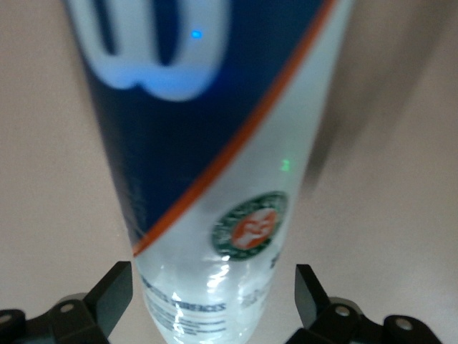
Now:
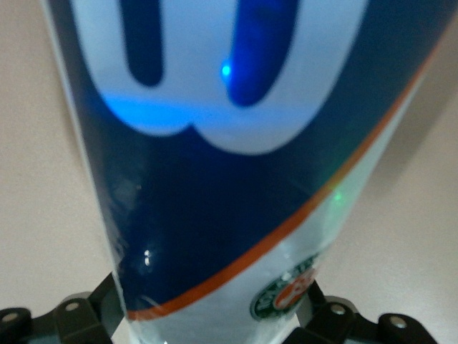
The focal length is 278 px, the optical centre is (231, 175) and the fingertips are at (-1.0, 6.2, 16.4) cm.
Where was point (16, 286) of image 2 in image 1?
[53, 268]
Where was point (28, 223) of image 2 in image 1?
[61, 207]
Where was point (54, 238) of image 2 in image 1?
[83, 219]
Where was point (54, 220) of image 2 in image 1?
[83, 202]
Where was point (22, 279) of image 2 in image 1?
[57, 261]
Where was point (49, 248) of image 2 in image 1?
[79, 229]
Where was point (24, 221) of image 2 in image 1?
[58, 204]
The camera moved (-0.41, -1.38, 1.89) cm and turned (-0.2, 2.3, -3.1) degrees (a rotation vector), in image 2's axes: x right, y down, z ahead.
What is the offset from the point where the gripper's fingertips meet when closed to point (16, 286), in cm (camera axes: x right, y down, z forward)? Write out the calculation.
Same point in image 1: (53, 268)
Lens distortion: small
Without the rotation = (53, 268) rotated by (0.2, -2.3, 3.1) degrees = (32, 259)
Shift in y = 259 - 286 = -27 px
Pixels from centre = 259 - 175 = 84 px
Depth = (focal length * move down - pixels from centre * move ahead) / shift = (278 * (-1.38) - 84 * 1.89) / (-27) = (-383.64 - 158.76) / (-27) = -542.4 / (-27) = 20.1 cm
Right of the camera: about -15.7 cm
Down from the camera: about 8.1 cm
Offset = (right, down, depth) - fingertips = (-15.7, 8.1, 20.1) - (-1.0, 6.2, 16.4) = (-14.7, 1.9, 3.7) cm
If I closed now, would that point be between the fingertips? no
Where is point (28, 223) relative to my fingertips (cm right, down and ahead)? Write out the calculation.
Same point in image 1: (61, 207)
Lens distortion: small
Without the rotation = (61, 207) rotated by (0.2, -2.3, 3.1) degrees = (44, 197)
Shift in y = 197 - 223 = -26 px
Pixels from centre = 197 - 175 = 22 px
Depth = (focal length * move down - pixels from centre * move ahead) / shift = (278 * (-1.38) - 22 * 1.89) / (-26) = (-383.64 - 41.58) / (-26) = -425.22 / (-26) = 16.4 cm
Right of the camera = (x - centre x) * depth / focal length = (28 - 231) * 16.4 / 278 = -12.0 cm
Down from the camera = (y - centre y) * depth / focal length = (223 - 175) * 16.4 / 278 = 2.8 cm
Offset = (right, down, depth) - fingertips = (-12.0, 2.8, 16.4) - (-1.0, 6.2, 16.4) = (-11.0, -3.4, 0.0) cm
If I closed now, would that point be between the fingertips? no
